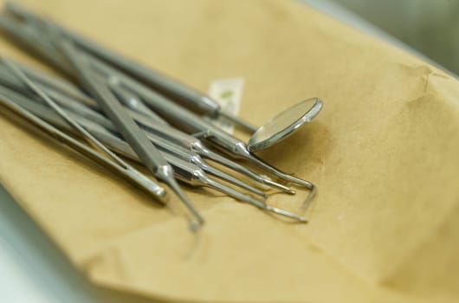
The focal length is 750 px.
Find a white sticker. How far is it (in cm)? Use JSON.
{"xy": [226, 99], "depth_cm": 24.9}
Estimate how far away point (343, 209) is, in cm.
19.9
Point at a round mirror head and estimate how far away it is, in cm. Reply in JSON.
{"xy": [285, 124], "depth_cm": 20.9}
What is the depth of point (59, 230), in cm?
18.8
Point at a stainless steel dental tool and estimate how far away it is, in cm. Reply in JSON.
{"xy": [194, 122], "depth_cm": 22.5}
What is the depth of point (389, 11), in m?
0.272
